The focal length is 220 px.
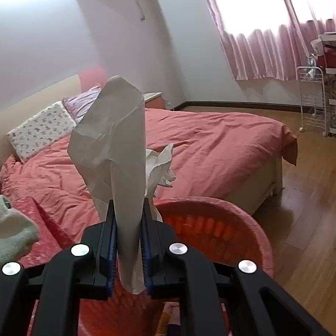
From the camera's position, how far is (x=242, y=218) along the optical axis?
280mm

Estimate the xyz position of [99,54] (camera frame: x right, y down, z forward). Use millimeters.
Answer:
(-757, -1310, 2279)

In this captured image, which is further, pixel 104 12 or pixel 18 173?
pixel 104 12

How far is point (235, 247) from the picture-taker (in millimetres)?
317

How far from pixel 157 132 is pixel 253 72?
4.838 feet

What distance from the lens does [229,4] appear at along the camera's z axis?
1.804 meters

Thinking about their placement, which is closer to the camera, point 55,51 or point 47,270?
point 47,270

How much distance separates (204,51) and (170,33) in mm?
592

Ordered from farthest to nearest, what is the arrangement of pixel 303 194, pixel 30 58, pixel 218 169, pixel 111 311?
pixel 30 58 → pixel 303 194 → pixel 218 169 → pixel 111 311

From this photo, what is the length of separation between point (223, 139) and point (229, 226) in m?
0.739

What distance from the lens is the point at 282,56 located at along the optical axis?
1.716m

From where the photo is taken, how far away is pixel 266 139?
94.8 cm

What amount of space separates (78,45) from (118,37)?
1.742ft

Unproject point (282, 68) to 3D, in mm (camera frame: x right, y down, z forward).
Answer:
(1123, -891, 1780)

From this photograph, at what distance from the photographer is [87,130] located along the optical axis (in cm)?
11.7

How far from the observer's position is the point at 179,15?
7.769 feet

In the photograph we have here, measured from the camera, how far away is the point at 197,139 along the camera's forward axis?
110.1cm

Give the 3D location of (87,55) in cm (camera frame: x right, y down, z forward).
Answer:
(-87.2, -126.5, 220.0)

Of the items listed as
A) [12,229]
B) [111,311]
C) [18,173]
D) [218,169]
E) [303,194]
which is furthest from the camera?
[18,173]

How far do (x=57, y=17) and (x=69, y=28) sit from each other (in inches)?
8.22

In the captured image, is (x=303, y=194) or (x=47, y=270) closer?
(x=47, y=270)

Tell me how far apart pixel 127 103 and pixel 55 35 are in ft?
8.402

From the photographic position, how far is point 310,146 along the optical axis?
149.0cm
